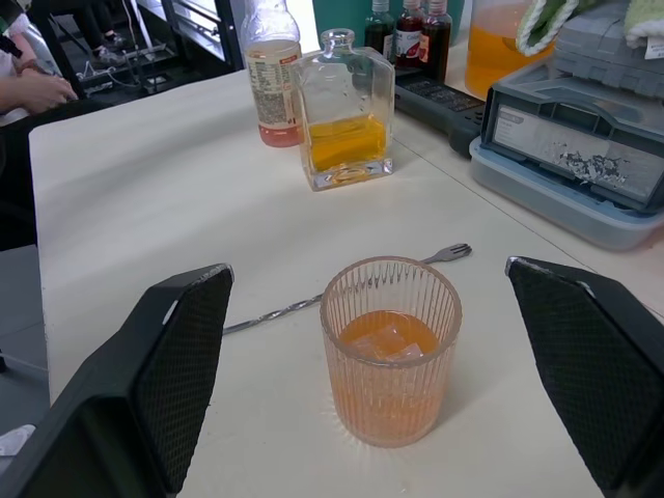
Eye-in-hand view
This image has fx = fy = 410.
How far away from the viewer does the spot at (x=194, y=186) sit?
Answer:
0.436 metres
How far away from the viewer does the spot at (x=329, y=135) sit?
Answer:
0.391 metres
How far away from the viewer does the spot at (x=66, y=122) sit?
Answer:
0.571 metres
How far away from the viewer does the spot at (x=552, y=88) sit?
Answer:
0.349 metres
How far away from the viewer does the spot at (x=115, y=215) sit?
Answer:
0.408 metres
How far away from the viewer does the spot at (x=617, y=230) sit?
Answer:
0.316 metres
